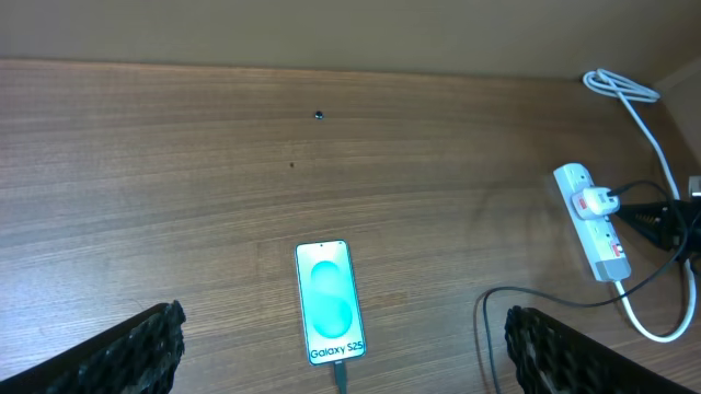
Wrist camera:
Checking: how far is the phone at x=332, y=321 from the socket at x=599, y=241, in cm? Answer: 46.0 centimetres
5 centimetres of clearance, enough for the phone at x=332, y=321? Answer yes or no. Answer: no
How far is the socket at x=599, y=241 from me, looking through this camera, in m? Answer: 0.576 metres
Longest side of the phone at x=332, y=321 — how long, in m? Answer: 0.142 metres
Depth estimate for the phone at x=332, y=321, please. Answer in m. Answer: 0.432 metres
